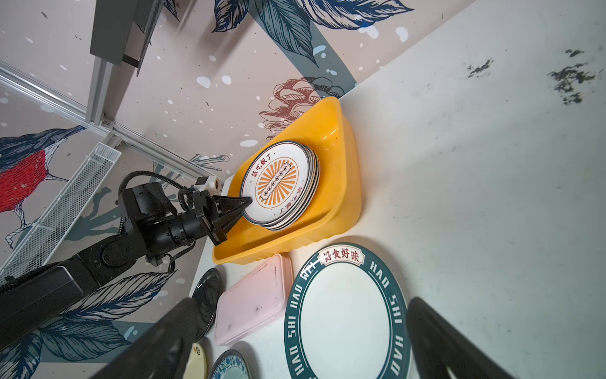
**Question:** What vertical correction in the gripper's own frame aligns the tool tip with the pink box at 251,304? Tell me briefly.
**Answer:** Move 24.7 centimeters down.

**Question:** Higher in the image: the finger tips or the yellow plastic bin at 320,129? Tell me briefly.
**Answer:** In the image, the yellow plastic bin at 320,129 appears higher than the finger tips.

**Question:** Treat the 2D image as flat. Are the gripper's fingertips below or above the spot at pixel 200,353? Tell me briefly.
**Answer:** In the 2D image, the gripper's fingertips are above the spot at pixel 200,353.

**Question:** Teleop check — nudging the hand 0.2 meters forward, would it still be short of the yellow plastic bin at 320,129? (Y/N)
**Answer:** Y

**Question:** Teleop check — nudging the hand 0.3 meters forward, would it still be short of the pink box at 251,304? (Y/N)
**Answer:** N

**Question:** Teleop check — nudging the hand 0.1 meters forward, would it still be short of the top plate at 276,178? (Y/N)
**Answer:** Y

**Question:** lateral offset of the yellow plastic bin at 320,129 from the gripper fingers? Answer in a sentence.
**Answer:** In the left-right direction, the yellow plastic bin at 320,129 is displaced from the claw by 4.4 centimeters right.

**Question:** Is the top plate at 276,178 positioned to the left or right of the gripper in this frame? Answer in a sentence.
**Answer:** Relative to the gripper, the top plate at 276,178 is on the left.

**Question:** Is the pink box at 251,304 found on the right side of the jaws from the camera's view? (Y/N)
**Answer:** N

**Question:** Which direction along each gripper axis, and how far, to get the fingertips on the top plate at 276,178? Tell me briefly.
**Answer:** Shift 4.9 centimeters left, 10.1 centimeters down and 34.9 centimeters forward.

